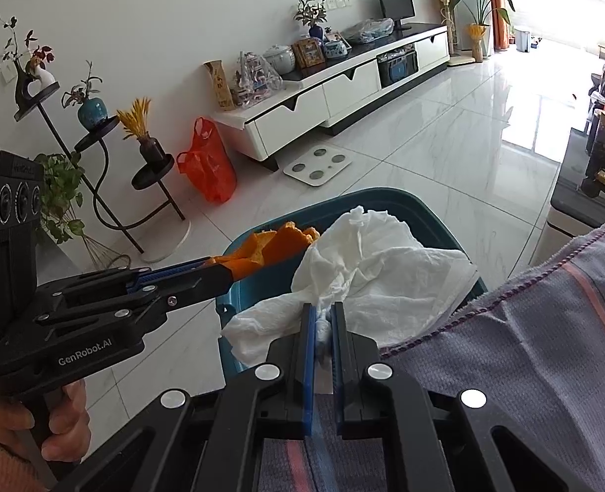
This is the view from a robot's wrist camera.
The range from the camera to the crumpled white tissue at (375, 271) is 12.3 centimetres.
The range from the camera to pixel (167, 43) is 116.5 centimetres.
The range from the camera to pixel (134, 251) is 147.2 centimetres.
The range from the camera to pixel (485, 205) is 104.5 centimetres.
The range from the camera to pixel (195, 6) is 113.2 centimetres.
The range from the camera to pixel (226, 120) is 142.2 centimetres.
